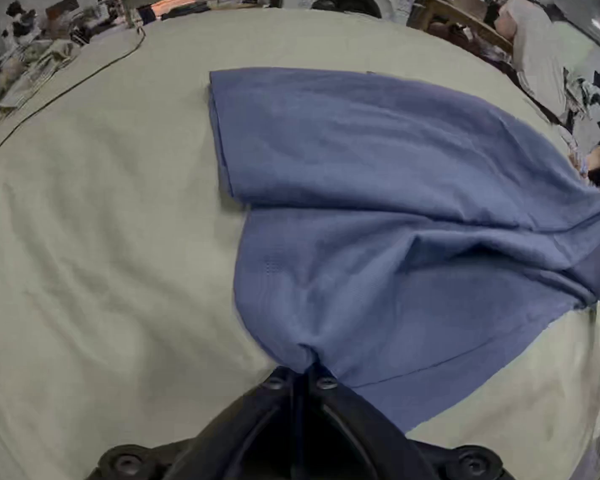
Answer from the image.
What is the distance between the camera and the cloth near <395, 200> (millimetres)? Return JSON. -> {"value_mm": 146}
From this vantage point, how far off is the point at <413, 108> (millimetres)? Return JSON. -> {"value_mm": 186}
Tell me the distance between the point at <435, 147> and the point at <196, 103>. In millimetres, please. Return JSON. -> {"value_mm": 208}
